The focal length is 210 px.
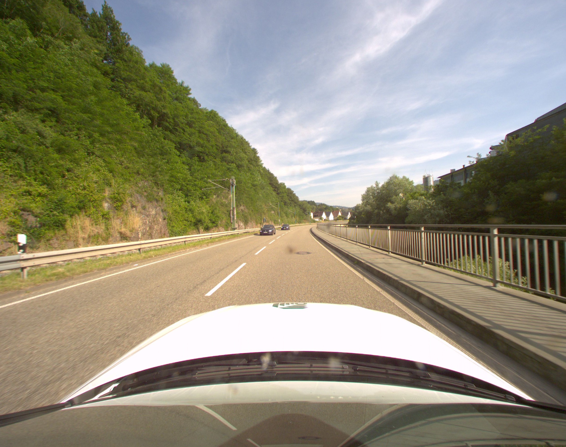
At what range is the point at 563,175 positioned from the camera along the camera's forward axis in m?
19.8

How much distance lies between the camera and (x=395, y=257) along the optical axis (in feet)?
25.7

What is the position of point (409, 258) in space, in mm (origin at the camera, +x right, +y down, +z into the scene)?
(4345, 1267, 7535)

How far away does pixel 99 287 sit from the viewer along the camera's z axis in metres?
5.19

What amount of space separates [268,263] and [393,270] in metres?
4.39

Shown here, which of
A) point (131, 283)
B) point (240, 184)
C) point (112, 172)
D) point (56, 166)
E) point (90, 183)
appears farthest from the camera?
point (240, 184)

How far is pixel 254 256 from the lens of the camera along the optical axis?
990 centimetres

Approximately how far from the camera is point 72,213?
48.3ft

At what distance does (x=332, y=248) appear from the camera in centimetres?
1299

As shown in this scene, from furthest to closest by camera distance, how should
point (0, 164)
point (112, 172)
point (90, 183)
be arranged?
point (112, 172) > point (90, 183) > point (0, 164)

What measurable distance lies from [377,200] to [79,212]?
54986 millimetres

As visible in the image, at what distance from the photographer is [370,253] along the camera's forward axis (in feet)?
29.6

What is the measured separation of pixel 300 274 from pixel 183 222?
27657mm

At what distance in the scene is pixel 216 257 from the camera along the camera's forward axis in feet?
31.9

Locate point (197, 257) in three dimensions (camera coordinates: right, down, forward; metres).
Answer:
(-4.14, 1.61, 9.82)

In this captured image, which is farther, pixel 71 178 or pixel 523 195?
pixel 523 195

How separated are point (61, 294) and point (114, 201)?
685 inches

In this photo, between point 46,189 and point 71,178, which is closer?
point 46,189

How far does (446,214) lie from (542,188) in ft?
29.4

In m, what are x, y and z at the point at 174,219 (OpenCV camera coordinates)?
(-15.41, -0.34, 29.08)

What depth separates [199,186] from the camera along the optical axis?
1379 inches

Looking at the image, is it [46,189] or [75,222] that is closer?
[46,189]

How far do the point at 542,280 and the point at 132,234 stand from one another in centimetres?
2410
